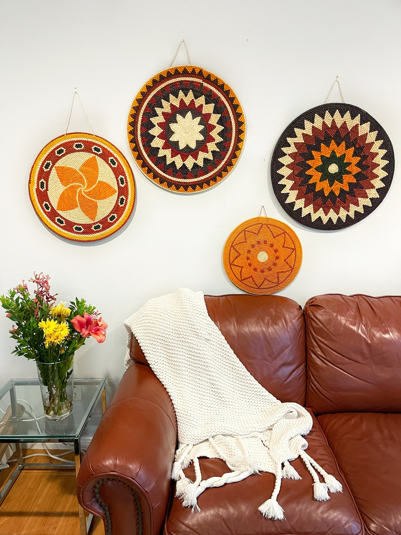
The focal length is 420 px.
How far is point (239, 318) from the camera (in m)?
1.772
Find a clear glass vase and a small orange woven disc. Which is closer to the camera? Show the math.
Clear glass vase: pixel (56, 388), depth ≈ 166.1 cm
Small orange woven disc: pixel (262, 255), depth ≈ 190.2 cm
Comparison: 166.1 < 190.2
Closer to the camera: clear glass vase
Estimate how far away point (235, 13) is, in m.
1.733
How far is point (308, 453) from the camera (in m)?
1.494
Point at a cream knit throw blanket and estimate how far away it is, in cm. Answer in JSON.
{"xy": [219, 402], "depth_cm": 165.4}
